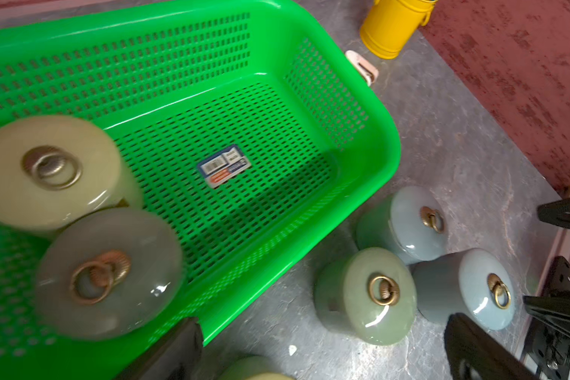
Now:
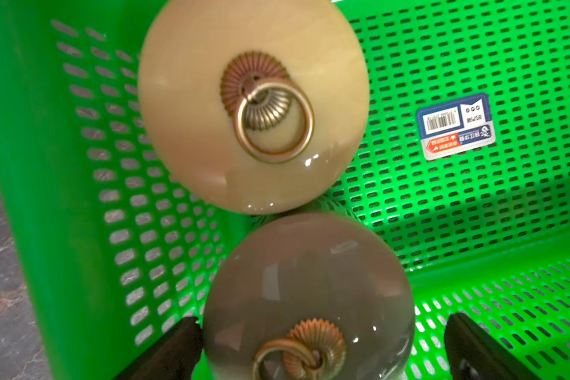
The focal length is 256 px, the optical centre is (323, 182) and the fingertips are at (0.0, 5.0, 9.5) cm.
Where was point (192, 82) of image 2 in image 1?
[3, 167]
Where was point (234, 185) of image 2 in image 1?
[40, 210]
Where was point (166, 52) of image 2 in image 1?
out of view
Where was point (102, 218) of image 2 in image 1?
out of view
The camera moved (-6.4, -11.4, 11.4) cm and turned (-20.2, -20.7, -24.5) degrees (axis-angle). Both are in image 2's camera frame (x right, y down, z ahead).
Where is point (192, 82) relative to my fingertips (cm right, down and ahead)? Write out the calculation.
In image 1: (3, 167)
Lens distortion: small
With the camera's turn undone = (3, 167) rotated by (20.2, 20.7, 24.5) degrees = (186, -8)
Shift in y = -8 - 82 = -90 px
Pixels from centre = -8 - 182 = -190 px
Depth = (focal length * move down - pixels from centre * move ahead) / shift = (256 * (-11.4) - (-190) * 11.4) / (-90) = (-2918.4 - (-2166)) / (-90) = -752.4 / (-90) = 8.4 cm
Right of the camera ~ -4.3 cm
Down from the camera ~ -3.1 cm
From the fingertips = (right, down, depth) - fingertips = (-4.3, -3.1, 8.4) - (0.0, 5.0, 9.5) = (-4.3, -8.1, -1.1) cm
If I closed now, would that point be between the fingertips? no
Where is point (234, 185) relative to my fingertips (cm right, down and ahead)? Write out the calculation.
In image 1: (40, 210)
Lens distortion: small
With the camera's turn undone = (40, 210) rotated by (20.2, 20.7, 24.5) degrees = (203, 41)
Shift in y = 41 - 185 = -144 px
Pixels from centre = 41 - 182 = -141 px
Depth = (focal length * move down - pixels from centre * move ahead) / shift = (256 * (-11.4) - (-141) * 11.4) / (-144) = (-2918.4 - (-1607.4)) / (-144) = -1311 / (-144) = 9.1 cm
Right of the camera = (x - centre x) * depth / focal length = (234 - 323) * 9.1 / 256 = -3.2 cm
Down from the camera = (y - centre y) * depth / focal length = (185 - 182) * 9.1 / 256 = 0.1 cm
From the fingertips = (right, down, depth) - fingertips = (-3.2, 0.1, 9.1) - (0.0, 5.0, 9.5) = (-3.2, -4.9, -0.4) cm
If I closed now, would that point be between the fingertips? no
